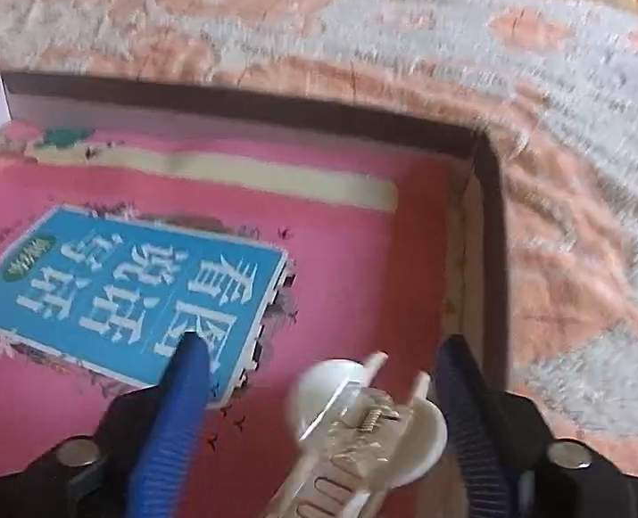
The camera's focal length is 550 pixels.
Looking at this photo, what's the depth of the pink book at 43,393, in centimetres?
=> around 17.3 cm
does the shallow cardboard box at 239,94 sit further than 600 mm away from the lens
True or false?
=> false
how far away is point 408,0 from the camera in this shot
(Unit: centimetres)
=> around 54.4 cm
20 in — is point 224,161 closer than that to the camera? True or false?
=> true
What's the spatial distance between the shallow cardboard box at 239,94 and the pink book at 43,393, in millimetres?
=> around 181 mm
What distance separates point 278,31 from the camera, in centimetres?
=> around 45.4 cm
